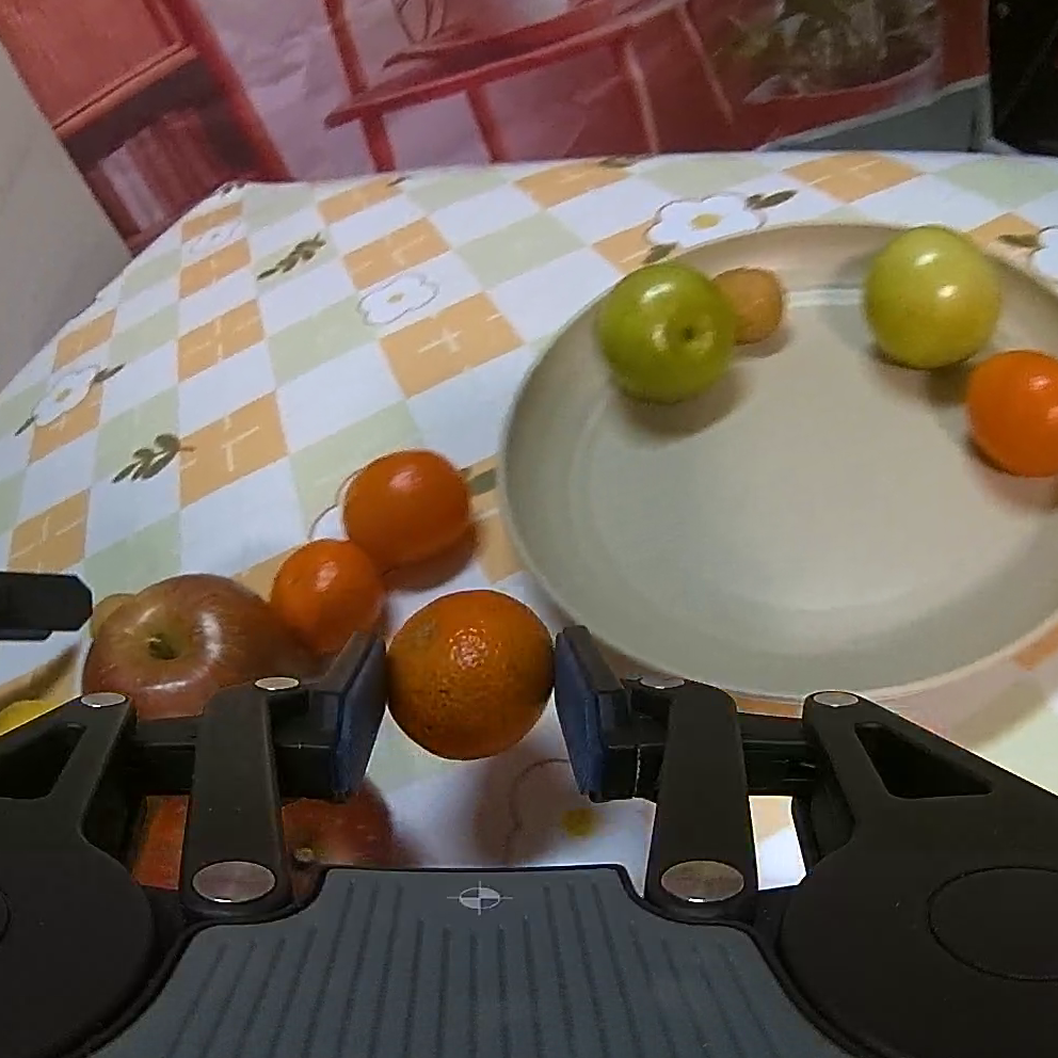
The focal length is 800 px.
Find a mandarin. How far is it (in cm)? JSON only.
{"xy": [468, 673], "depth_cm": 13.7}
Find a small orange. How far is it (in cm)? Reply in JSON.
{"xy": [1029, 411], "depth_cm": 17.7}
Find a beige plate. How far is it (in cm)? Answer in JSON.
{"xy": [806, 570], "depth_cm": 20.5}
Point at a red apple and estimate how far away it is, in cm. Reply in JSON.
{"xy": [177, 636], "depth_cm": 20.0}
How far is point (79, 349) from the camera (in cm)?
51.4
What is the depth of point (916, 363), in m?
0.226
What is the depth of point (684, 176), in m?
0.395
